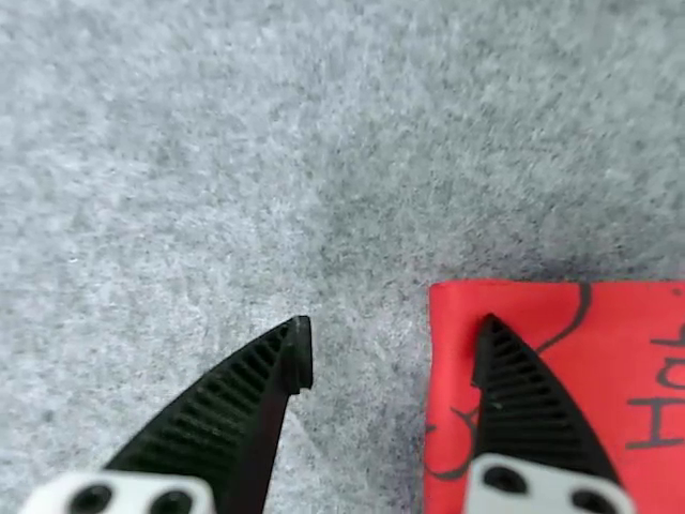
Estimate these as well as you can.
Pixel column 552, row 302 is it farther from camera than pixel column 212, row 480? Return a boolean. true
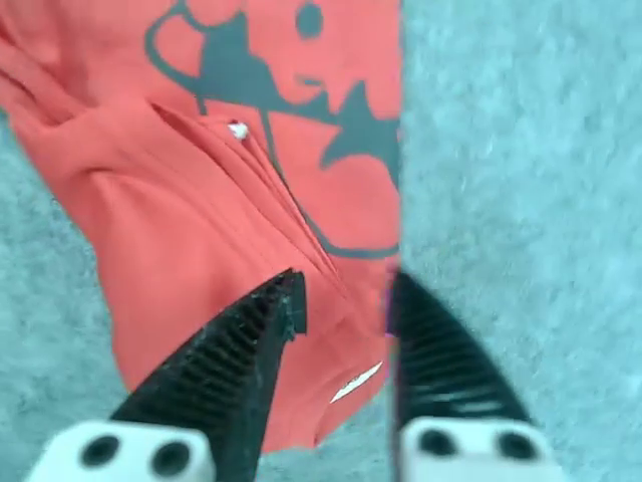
Pixel column 573, row 373 is it farther from camera than pixel column 615, row 92? Return a boolean. true
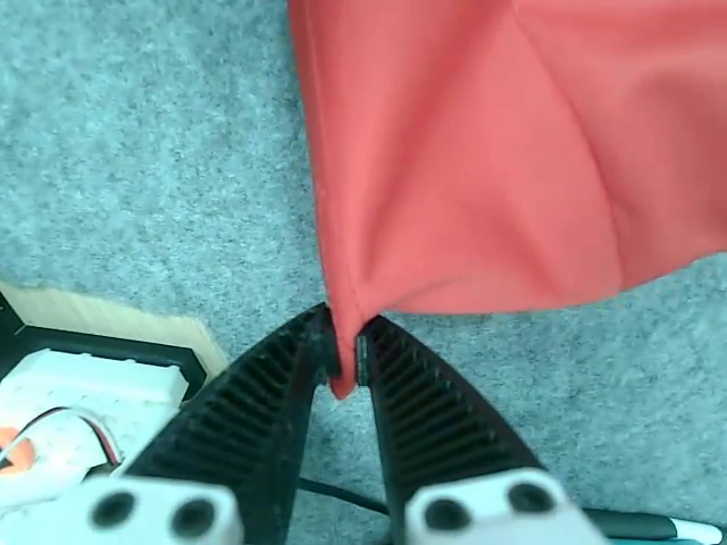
Pixel column 652, row 167 is it farther from camera than pixel column 562, row 472? Return a boolean. false
